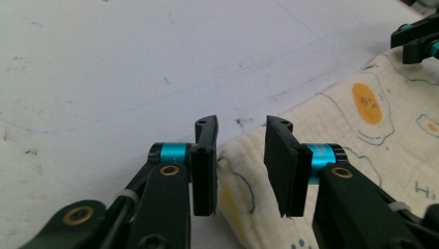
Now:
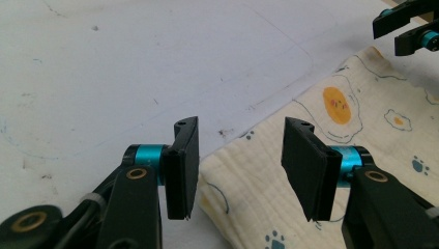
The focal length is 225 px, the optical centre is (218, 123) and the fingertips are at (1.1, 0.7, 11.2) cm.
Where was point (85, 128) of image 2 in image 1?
[83, 101]
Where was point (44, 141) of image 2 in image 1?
[33, 111]
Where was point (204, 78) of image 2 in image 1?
[221, 62]
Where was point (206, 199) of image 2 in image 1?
[229, 193]
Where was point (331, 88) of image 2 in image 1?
[361, 85]
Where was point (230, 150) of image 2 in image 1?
[251, 140]
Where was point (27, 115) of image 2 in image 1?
[17, 81]
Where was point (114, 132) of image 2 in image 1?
[117, 109]
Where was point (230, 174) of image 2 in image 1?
[254, 166]
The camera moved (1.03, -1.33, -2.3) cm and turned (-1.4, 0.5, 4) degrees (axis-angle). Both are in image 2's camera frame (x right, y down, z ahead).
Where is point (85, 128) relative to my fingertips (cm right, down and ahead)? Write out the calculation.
Same point in image 1: (83, 101)
Lens distortion: small
Without the rotation = (83, 101) rotated by (1.4, -0.5, -4) degrees = (79, 105)
Shift in y = 105 − 128 = -23 px
Pixels from centre = 105 − 123 = -18 px
Depth = (focal length × move down − pixels from centre × move ahead) / shift = (225 × (-1.33) − (-18) × (-2.3)) / (-23) = (-299.25 − 41.4) / (-23) = -340.65 / (-23) = 14.8 cm
Right of the camera = (x − centre x) × depth / focal length = (85 − 218) × 14.8 / 225 = -8.7 cm
Down from the camera = (y − centre y) × depth / focal length = (128 − 123) × 14.8 / 225 = 0.3 cm
From the fingertips = (right, down, depth) − fingertips = (-8.7, 0.3, 14.8) − (1.1, 0.7, 11.2) = (-9.8, -0.4, 3.6) cm
Would closing now pinch that exact spot? no
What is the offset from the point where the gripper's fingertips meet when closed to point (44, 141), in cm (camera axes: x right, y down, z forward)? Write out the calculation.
Same point in image 1: (33, 111)
Lens distortion: small
Without the rotation = (33, 111) rotated by (1.4, -0.5, -4) degrees = (29, 118)
Shift in y = 118 − 141 = -23 px
Pixels from centre = 118 − 123 = -5 px
Depth = (focal length × move down − pixels from centre × move ahead) / shift = (225 × (-1.33) − (-5) × (-2.3)) / (-23) = (-299.25 − 11.5) / (-23) = -310.75 / (-23) = 13.5 cm
Right of the camera ≈ -10.6 cm
Down from the camera ≈ 1.1 cm
From the fingertips = (right, down, depth) − fingertips = (-10.6, 1.1, 13.5) − (1.1, 0.7, 11.2) = (-11.7, 0.4, 2.3) cm
Would closing now pinch that exact spot? no
